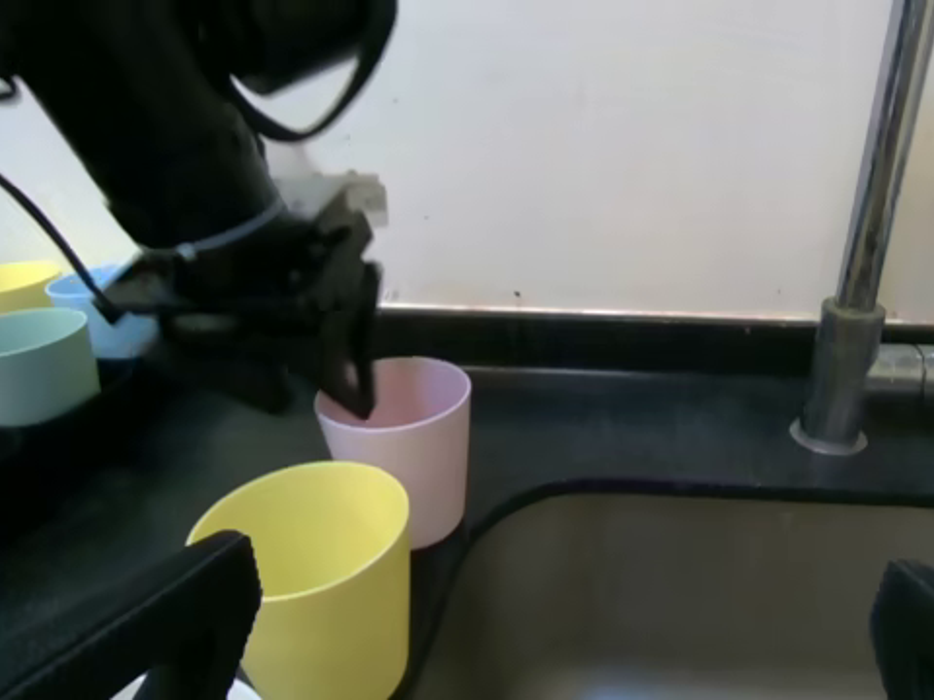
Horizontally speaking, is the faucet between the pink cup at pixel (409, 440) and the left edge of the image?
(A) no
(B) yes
A
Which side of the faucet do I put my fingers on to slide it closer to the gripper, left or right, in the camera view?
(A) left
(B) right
B
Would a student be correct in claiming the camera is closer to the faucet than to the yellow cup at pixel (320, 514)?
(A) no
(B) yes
A
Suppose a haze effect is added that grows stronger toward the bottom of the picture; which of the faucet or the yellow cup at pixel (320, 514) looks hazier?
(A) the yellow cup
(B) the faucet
A
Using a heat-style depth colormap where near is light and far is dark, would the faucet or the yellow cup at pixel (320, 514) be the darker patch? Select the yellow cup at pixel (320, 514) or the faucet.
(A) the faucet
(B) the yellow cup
A
